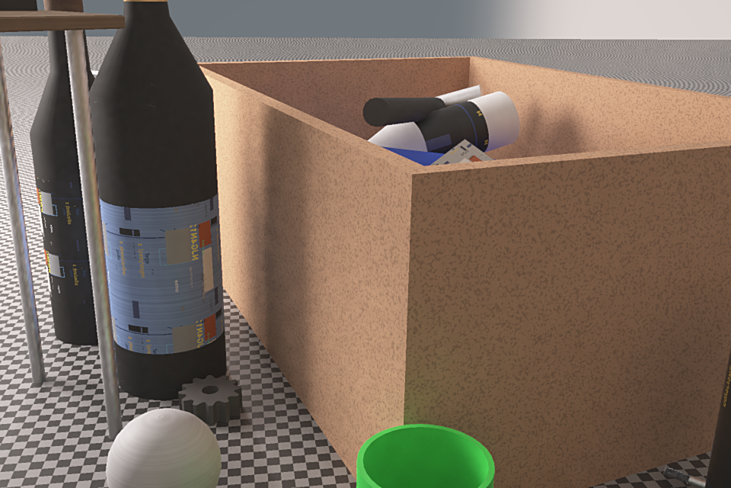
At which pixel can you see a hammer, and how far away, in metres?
[413,107], 0.732 metres

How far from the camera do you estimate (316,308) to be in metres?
0.532

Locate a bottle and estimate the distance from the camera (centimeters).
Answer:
(159, 206), 54.2 centimeters

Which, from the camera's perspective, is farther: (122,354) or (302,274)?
(122,354)

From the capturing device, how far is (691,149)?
0.442m

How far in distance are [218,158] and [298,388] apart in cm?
28.0

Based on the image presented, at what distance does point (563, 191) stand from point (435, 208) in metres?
0.079

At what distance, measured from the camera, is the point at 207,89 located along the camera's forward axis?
55.1cm

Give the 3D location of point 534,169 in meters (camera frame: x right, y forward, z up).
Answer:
(0.090, 0.401, 0.039)

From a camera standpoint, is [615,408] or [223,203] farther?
[223,203]

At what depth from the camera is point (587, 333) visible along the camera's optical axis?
45.2 centimetres

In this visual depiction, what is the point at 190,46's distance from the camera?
409.1 cm

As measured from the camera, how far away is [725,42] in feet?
16.774

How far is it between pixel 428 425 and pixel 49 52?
0.445 meters

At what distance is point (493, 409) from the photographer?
0.440 metres

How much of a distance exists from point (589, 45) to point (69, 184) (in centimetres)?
445.5

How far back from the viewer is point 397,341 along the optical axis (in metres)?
0.410

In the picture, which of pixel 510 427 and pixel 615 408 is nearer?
pixel 510 427

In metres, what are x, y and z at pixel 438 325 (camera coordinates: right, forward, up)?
(0.039, 0.406, -0.044)
